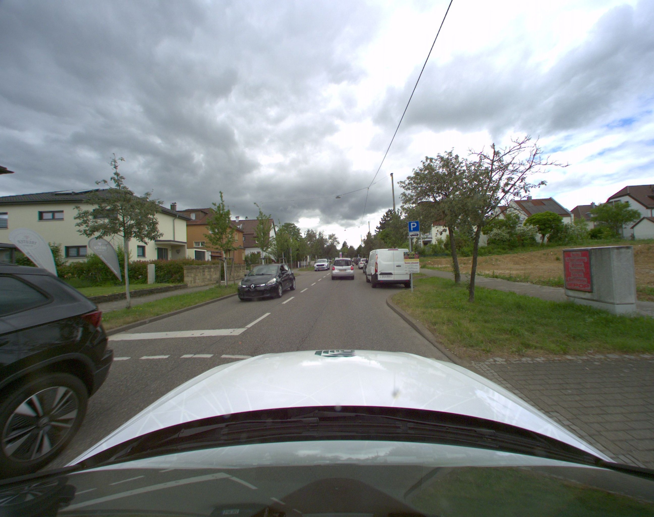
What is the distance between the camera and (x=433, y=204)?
10.9m

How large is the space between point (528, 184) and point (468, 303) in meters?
3.19

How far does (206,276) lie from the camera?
16923mm

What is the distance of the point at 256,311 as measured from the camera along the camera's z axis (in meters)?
7.42

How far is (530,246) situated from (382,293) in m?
44.9

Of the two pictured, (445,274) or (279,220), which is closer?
(445,274)

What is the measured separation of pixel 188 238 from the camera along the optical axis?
33611mm

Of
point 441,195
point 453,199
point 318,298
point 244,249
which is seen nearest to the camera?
point 453,199

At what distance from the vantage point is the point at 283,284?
10813 millimetres

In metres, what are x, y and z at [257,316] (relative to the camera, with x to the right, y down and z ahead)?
(-1.99, 1.59, 6.60)

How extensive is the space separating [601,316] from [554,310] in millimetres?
875

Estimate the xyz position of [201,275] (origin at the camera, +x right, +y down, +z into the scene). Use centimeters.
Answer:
(-869, 122, 1637)

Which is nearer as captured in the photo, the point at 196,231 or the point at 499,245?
the point at 196,231

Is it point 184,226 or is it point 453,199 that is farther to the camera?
point 184,226

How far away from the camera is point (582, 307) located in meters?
5.14

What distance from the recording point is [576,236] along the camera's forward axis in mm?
42355

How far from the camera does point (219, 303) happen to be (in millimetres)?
9745

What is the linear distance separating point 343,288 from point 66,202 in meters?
23.2

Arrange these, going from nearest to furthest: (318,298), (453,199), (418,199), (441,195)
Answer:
(453,199) < (318,298) < (418,199) < (441,195)

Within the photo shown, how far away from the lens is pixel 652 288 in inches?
283

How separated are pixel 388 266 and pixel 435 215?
3.19 meters

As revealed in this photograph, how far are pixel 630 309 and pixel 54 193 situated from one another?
37.1 m

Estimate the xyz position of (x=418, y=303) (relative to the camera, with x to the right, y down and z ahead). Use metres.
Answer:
(2.59, 1.37, 7.31)
